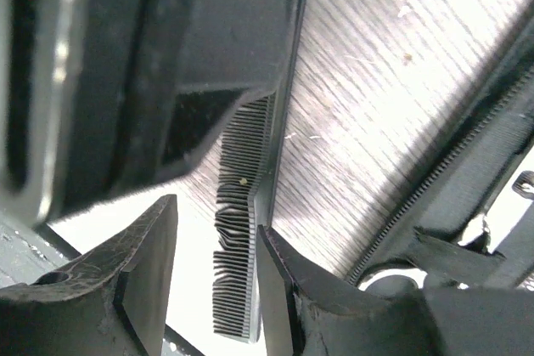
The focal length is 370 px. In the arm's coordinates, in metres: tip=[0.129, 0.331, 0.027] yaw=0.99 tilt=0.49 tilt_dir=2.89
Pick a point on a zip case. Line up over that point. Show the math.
Zip case: pixel (481, 231)
Spot straight below the gripper: (219, 215)
Offset right in the picture ~ 0.102 m
Offset up in the picture ~ 0.007 m (as if seen from straight overhead; perspective puts the point's pixel below the landing spot)
Picture right, in the arm's axes = (cos(yaw), sin(yaw)) = (cos(0.99), sin(0.99)) = (0.549, 0.836)
Picture up, in the arm's axes = (-sin(yaw), cos(yaw)) = (-0.836, 0.549)
Move = offset right * picture right + offset up * picture up = 0.102 * (0.549, 0.836) + 0.007 * (-0.836, 0.549) = (0.050, 0.089) m
Goal = tip + move = (0.129, 0.331) + (0.050, 0.089) = (0.179, 0.420) m
Length of the move = sqrt(0.050**2 + 0.089**2) = 0.102 m
Lined up to begin with (within 0.02 m)? 0.102 >= 0.02, so no
